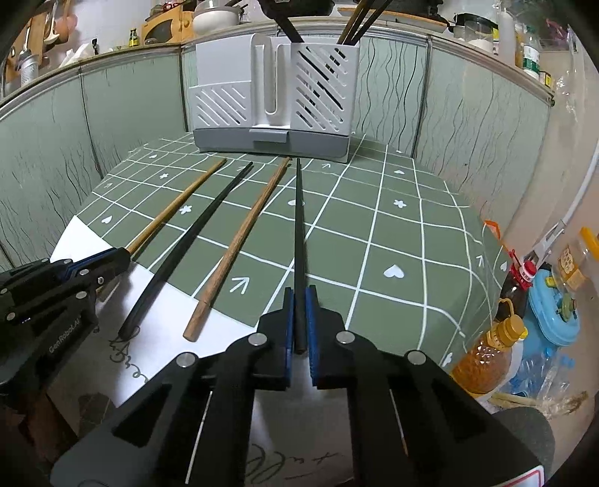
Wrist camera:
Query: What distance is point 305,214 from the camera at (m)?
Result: roughly 0.204 m
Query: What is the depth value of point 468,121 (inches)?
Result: roughly 17.5 in
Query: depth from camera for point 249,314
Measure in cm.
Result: roughly 13.1 cm
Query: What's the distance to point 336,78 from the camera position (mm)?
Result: roughly 226 mm
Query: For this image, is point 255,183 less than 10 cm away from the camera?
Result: no
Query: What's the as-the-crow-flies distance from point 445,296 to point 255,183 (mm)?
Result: roughly 213 mm
